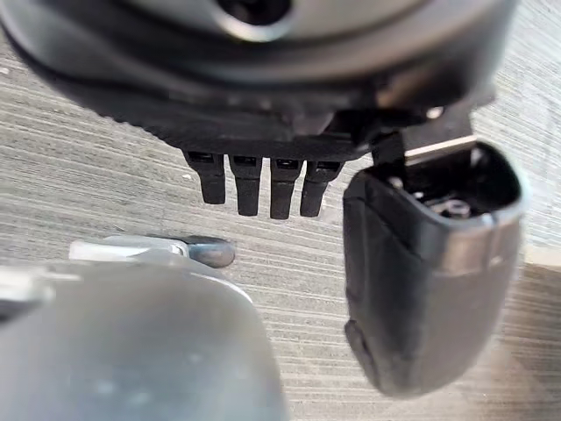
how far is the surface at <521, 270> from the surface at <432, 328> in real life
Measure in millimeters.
1070mm
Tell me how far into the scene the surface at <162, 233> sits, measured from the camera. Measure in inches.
22.3in
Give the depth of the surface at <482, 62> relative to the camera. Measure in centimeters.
4.5cm
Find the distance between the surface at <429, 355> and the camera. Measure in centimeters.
6.3cm
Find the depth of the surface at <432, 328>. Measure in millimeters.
61mm
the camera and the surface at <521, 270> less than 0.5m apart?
no
